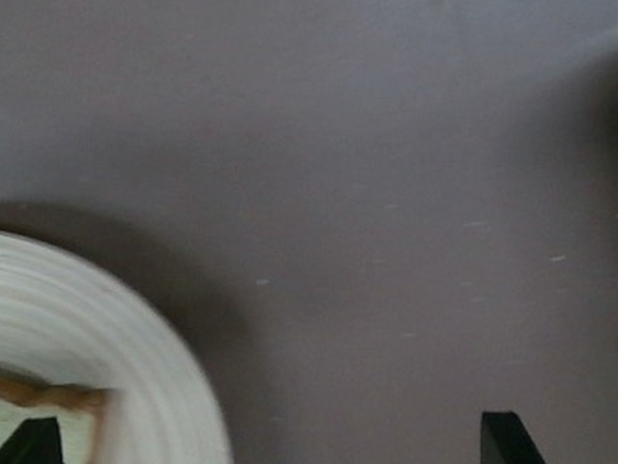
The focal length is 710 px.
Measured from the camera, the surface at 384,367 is 0.449 metres away.
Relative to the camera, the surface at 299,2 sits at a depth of 0.400 metres.
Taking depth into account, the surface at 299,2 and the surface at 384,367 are 0.227 metres apart.
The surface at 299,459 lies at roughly 0.461 metres from the camera.
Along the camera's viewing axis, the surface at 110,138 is 0.414 metres out.
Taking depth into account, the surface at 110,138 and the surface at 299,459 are 0.231 metres apart.
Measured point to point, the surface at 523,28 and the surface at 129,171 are 0.247 metres apart.
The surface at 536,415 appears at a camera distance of 0.458 metres.
